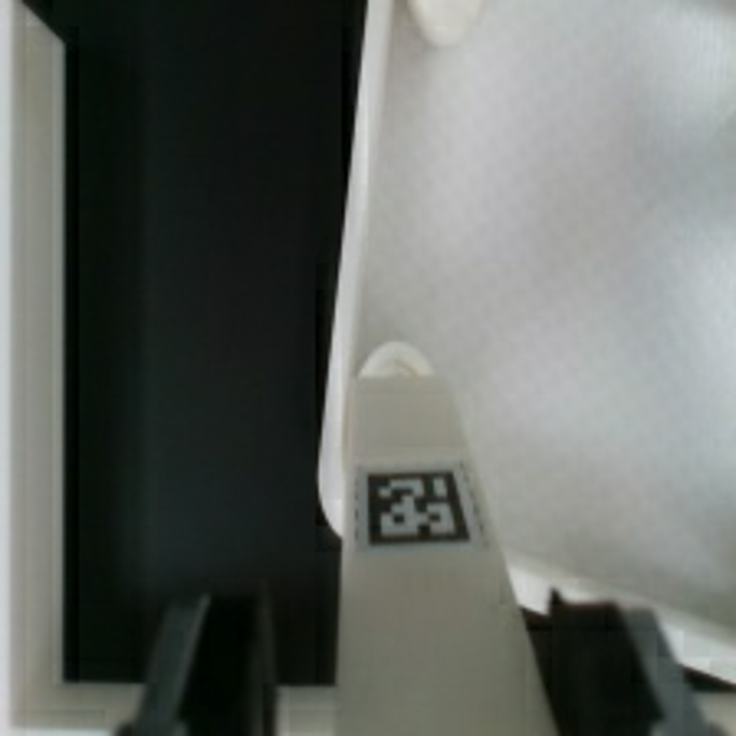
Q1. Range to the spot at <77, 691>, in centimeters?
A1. 20.9 centimeters or so.

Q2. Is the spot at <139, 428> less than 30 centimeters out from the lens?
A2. yep

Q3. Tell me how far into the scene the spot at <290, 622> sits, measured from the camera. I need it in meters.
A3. Roughly 0.210 meters from the viewpoint.

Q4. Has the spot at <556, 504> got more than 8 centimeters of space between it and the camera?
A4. yep

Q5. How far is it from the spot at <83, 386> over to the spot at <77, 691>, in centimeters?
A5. Approximately 7.0 centimeters.

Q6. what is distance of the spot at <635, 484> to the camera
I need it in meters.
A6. It's roughly 0.197 meters from the lens.

